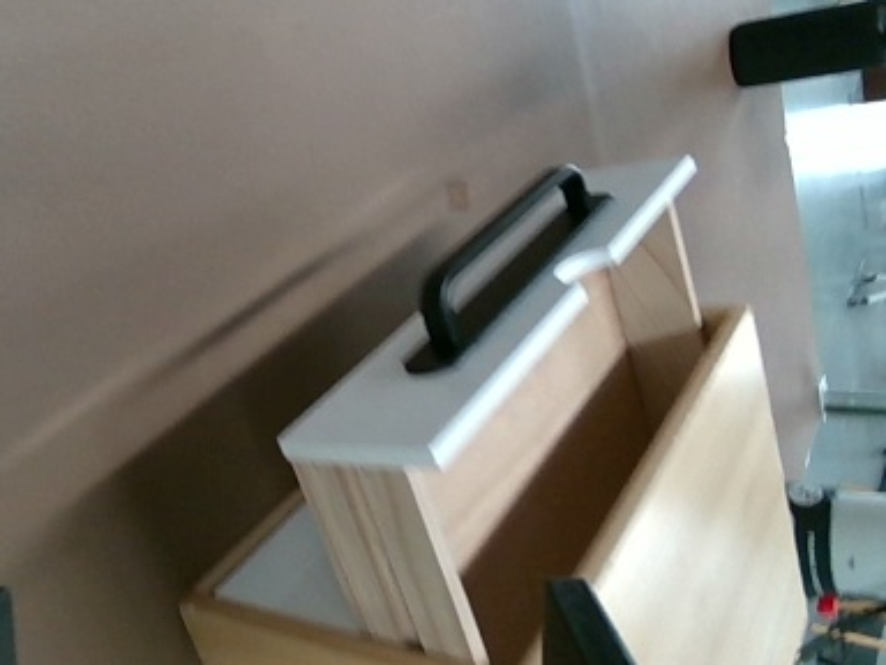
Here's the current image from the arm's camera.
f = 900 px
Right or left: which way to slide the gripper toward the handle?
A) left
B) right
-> B)
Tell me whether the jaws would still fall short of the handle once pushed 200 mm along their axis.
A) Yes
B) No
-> A)
